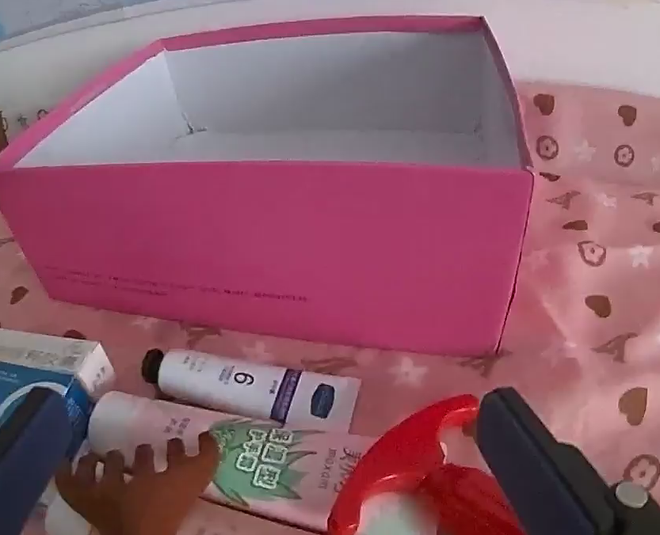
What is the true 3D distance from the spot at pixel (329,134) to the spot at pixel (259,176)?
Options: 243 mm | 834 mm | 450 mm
243 mm
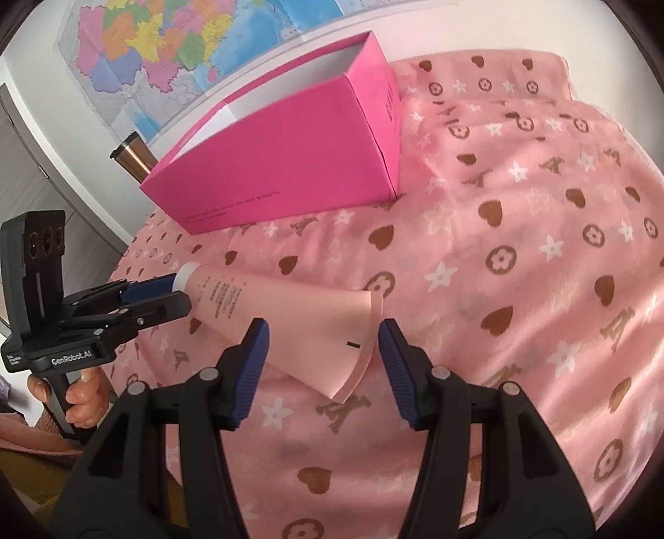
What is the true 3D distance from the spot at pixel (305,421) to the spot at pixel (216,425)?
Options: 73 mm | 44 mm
73 mm
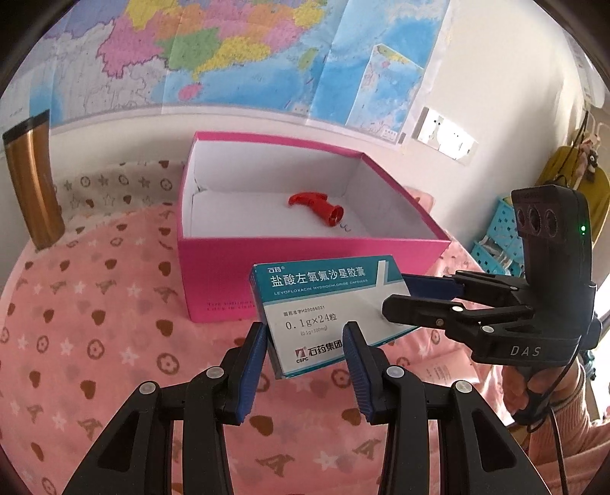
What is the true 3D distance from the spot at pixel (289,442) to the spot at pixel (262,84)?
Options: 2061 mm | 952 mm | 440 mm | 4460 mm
440 mm
